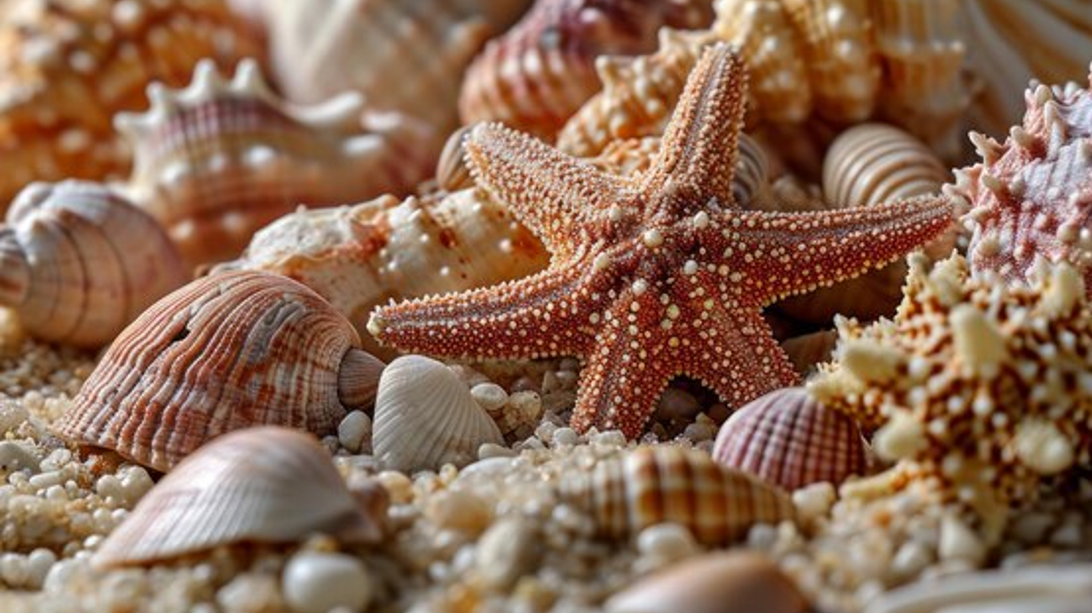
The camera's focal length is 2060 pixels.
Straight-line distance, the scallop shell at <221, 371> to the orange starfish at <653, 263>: 6 cm.
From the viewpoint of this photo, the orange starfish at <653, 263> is 29 cm away.
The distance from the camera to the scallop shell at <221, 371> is 28 cm.
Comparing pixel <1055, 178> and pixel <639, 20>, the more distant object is pixel <639, 20>.
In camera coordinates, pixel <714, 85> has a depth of 30 cm.
